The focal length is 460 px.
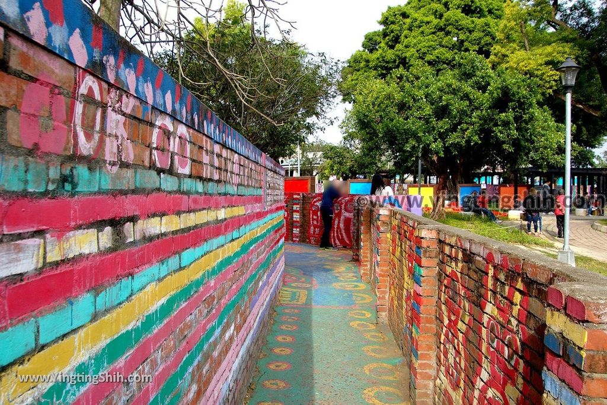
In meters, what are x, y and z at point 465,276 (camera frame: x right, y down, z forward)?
(1.07, 0.49, 3.02)

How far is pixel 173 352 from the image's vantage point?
6.91 ft

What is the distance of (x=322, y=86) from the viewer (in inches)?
628

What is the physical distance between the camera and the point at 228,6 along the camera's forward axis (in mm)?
6742

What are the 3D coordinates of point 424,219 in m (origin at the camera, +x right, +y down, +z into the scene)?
(1.27, 0.18, 4.79)

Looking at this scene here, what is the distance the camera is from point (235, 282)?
3674 mm

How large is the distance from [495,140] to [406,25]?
32.7ft

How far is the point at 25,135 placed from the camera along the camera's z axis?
3.60 ft

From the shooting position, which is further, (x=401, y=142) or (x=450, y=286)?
(x=401, y=142)

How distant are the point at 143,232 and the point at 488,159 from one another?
2535cm

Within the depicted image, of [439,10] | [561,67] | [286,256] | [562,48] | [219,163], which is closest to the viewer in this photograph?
[219,163]

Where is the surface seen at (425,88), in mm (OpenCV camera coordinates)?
(5132, -4784, 19156)

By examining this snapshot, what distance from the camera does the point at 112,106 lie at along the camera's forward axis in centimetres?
154

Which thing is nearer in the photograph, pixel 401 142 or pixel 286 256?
pixel 286 256

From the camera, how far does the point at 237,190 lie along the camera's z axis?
3.93 metres

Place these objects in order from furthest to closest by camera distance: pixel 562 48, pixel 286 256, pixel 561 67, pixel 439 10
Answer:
pixel 439 10, pixel 562 48, pixel 286 256, pixel 561 67

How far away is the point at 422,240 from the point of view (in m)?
3.88

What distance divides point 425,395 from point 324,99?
14497 millimetres

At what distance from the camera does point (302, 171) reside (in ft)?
197

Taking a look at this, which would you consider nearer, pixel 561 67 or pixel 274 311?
pixel 274 311

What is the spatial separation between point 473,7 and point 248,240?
24.8 m

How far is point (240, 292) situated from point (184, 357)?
1.68 metres

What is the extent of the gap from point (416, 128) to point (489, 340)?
16.6 m
